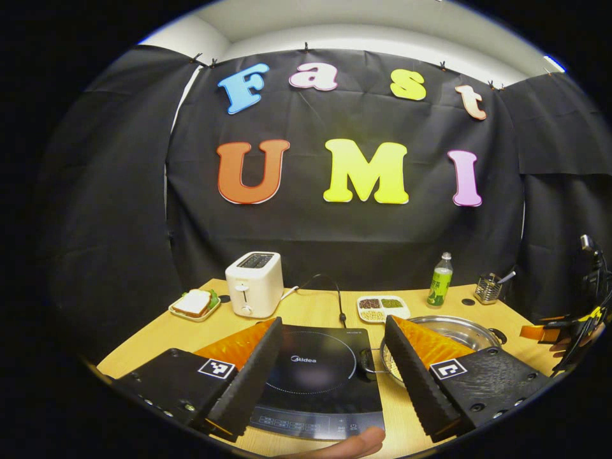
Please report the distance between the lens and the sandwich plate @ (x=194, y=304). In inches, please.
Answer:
About 18.2 inches
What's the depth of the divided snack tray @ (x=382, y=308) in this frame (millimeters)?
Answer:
About 501 millimeters
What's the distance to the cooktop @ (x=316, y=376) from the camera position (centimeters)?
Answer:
About 25.3 centimeters
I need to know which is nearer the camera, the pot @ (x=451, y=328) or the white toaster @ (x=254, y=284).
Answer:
The pot
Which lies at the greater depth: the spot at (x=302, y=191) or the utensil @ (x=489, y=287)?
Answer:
The spot at (x=302, y=191)
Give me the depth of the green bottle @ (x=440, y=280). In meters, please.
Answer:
About 0.453 meters
